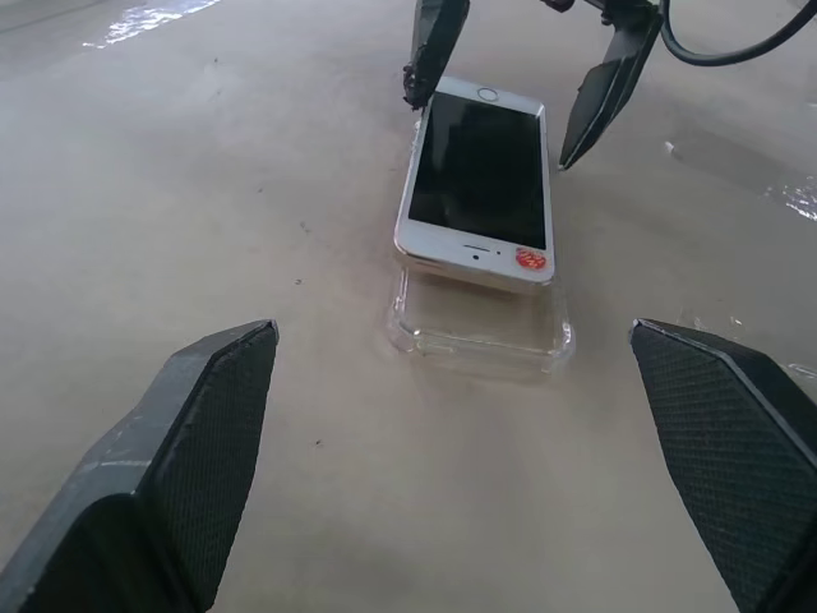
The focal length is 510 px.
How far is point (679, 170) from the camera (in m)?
0.25
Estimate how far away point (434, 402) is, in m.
0.14
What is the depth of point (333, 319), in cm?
15.9
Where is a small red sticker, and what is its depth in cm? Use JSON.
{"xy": [529, 258], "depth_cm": 17.2}
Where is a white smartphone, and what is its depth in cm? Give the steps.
Position in the image: (475, 224)
Edges: (410, 168), (549, 200)
Apparent size = √((549 - 410)² + (200 - 168)²) = 143 px
Real size ≈ 5.4 cm
Distance = focal length × real size / apparent size = 510 × 5.4 / 143 = 19.3 cm
